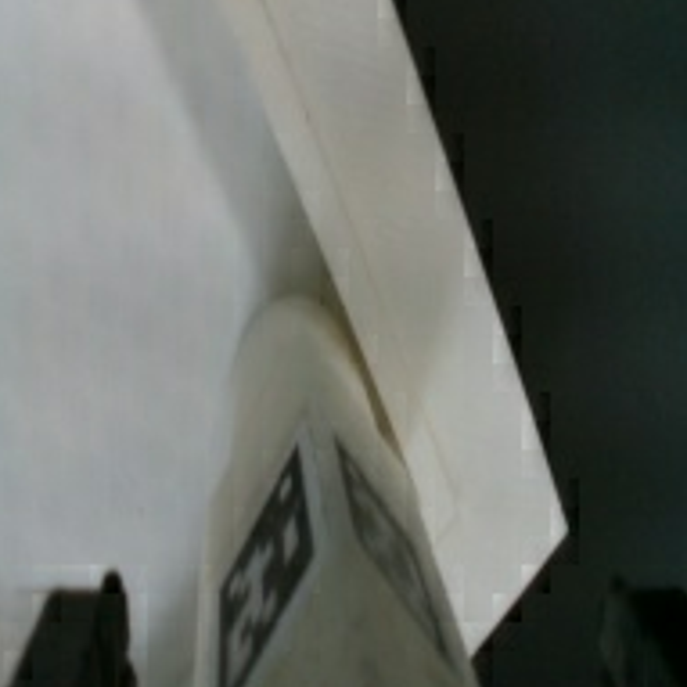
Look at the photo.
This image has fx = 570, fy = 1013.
**Is the spot at pixel (303,19) further back in the scene than the spot at pixel (293,498)? Yes or no?**
yes

**Q: distance between the spot at pixel (289,469) and the spot at pixel (293,498)?**
0.6cm

**what is distance of the spot at pixel (5,303) to the camera**
13.1cm

**The spot at pixel (505,516) vs the spot at pixel (289,469), which is nearer the lens?**
the spot at pixel (289,469)

**The spot at pixel (606,577) is how far from the camera?**
17.8cm

**depth from camera for the spot at pixel (537,408)**
16.3cm

**The spot at pixel (303,19) and the spot at pixel (5,303): distance?**
8.1cm

